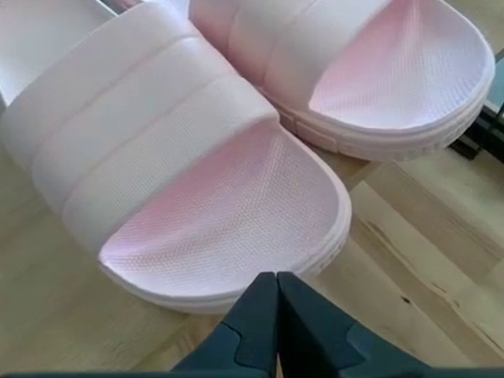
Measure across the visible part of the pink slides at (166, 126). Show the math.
Real span ~ 8.8 cm
Edge pixels: (64, 221), (231, 67)
Span in pixels = sqrt((231 - 64)**2 + (221 - 67)**2) = 227 px
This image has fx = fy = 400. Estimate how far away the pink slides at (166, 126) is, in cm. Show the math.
Depth = focal length * real span / span in pixels = 400 * 8.8 / 227 = 15.5 cm
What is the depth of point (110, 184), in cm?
14.6
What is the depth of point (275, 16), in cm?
16.2
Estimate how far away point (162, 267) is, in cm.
15.1
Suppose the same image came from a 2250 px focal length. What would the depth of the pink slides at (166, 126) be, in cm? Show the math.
Depth = focal length * real span / span in pixels = 2250 * 8.8 / 227 = 87.2 cm
